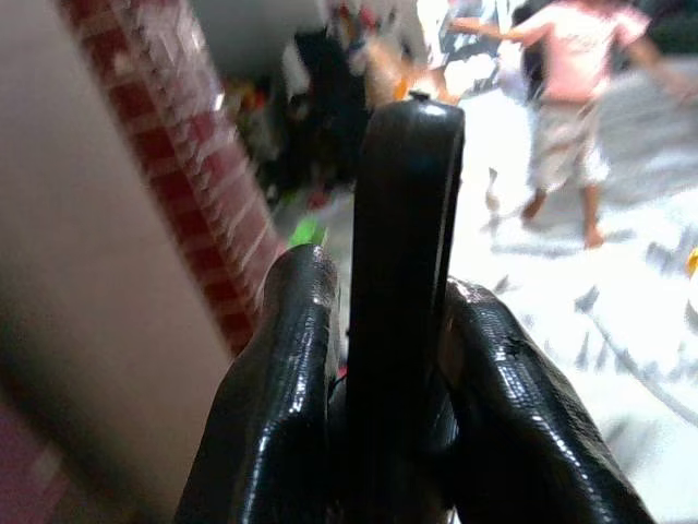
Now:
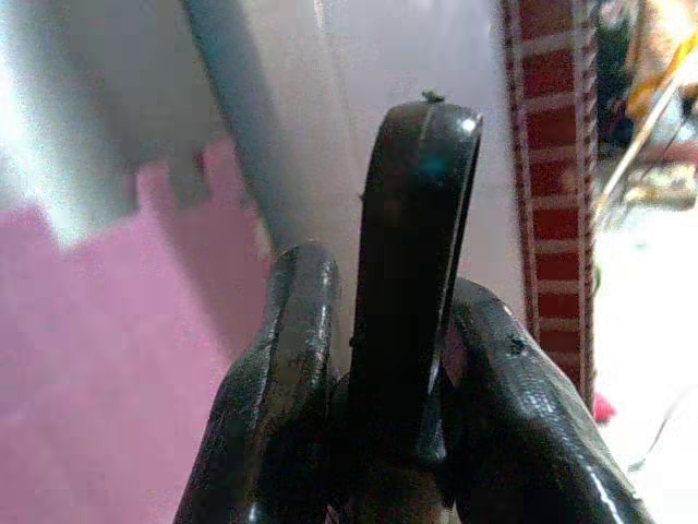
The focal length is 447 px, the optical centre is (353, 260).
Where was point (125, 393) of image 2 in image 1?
out of view
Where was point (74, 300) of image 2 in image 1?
out of view
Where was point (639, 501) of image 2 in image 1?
on the gripper
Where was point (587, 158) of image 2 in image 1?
[208, 205]
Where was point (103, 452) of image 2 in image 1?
out of view
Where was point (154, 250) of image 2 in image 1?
out of view
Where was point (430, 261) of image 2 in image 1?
on the gripper
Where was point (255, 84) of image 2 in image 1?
out of view
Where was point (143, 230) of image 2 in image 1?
out of view
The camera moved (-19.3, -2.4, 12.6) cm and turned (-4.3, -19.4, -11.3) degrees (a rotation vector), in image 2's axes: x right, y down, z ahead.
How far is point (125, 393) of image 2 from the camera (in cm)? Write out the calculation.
In image 1: out of view, so can't triangulate
Depth: about 36.5 cm
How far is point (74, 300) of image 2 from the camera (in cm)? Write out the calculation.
In image 1: out of view, so can't triangulate
Depth: about 33.1 cm
